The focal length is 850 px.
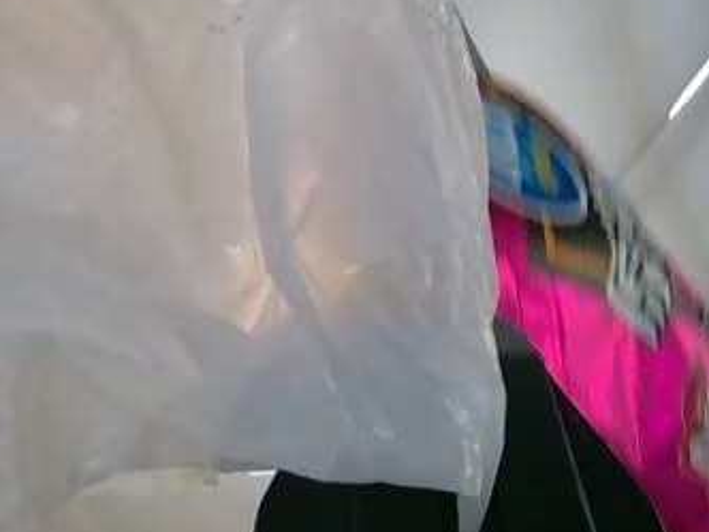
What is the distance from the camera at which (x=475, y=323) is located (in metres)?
0.068

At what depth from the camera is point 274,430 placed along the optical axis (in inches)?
2.52

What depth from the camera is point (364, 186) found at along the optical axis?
6.9cm

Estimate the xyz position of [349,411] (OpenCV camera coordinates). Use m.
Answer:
(0.000, 0.011, 0.065)

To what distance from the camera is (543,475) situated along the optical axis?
0.066 meters

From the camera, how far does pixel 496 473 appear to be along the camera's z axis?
0.218ft

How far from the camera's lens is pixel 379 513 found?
0.065 meters

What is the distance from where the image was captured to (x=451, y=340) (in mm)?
67

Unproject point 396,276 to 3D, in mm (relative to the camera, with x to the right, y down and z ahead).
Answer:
(3, 1, 66)

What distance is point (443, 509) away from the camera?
0.217 ft

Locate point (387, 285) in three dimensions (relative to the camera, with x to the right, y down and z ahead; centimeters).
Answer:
(0.3, 0.2, 6.5)

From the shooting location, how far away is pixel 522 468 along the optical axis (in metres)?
0.067
